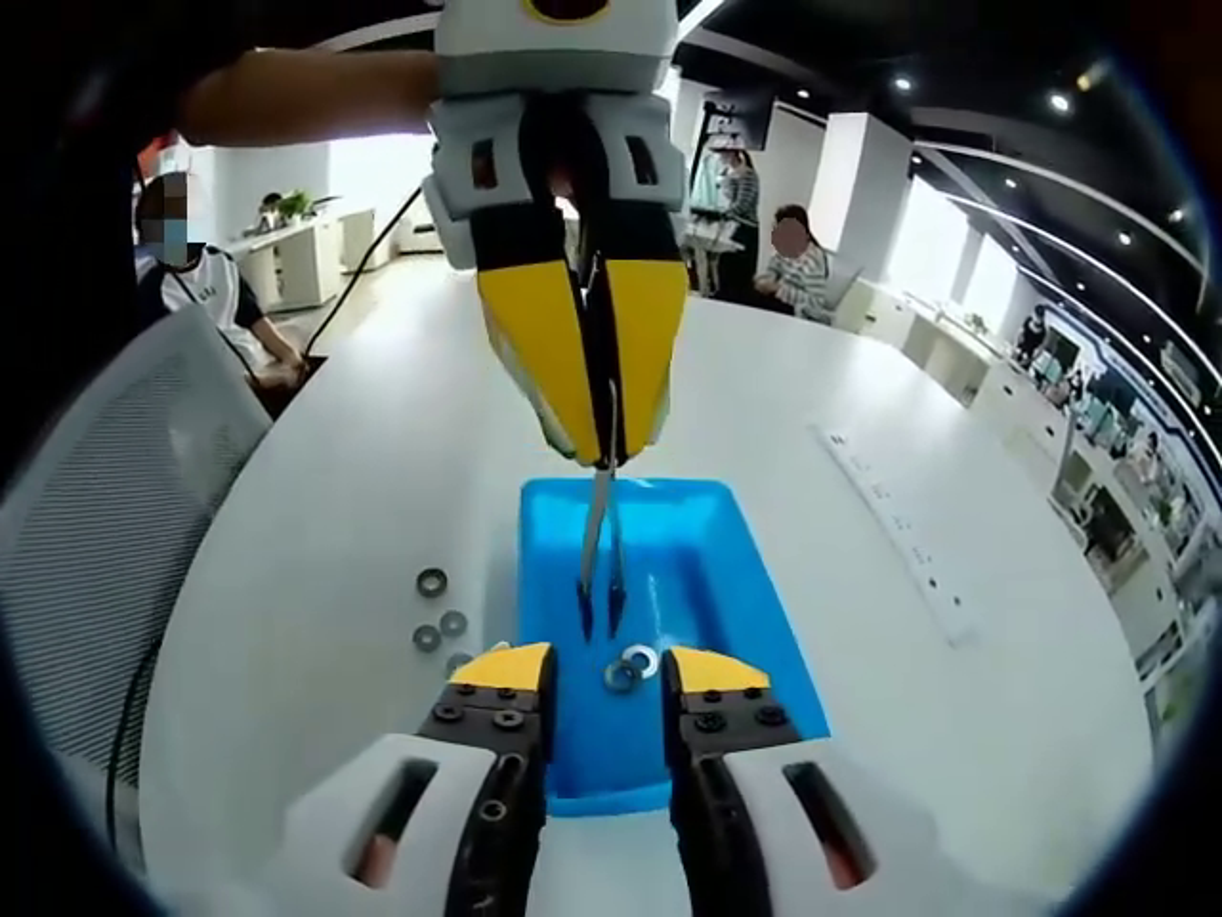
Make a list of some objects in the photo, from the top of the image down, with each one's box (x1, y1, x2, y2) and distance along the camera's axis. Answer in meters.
1. white desk: [338, 208, 395, 275]; 2.865 m
2. white desk: [225, 214, 344, 313]; 2.156 m
3. gray mesh chair: [827, 254, 863, 313]; 1.836 m
4. white desk: [861, 285, 1004, 405]; 2.262 m
5. white power strip: [813, 426, 976, 648]; 0.284 m
6. blue plastic tray: [517, 480, 829, 816]; 0.240 m
7. metal washer: [416, 567, 449, 598]; 0.213 m
8. metal washer: [439, 609, 468, 638]; 0.196 m
9. metal washer: [412, 625, 443, 653]; 0.185 m
10. metal washer: [621, 644, 661, 680]; 0.195 m
11. metal washer: [603, 657, 640, 693]; 0.186 m

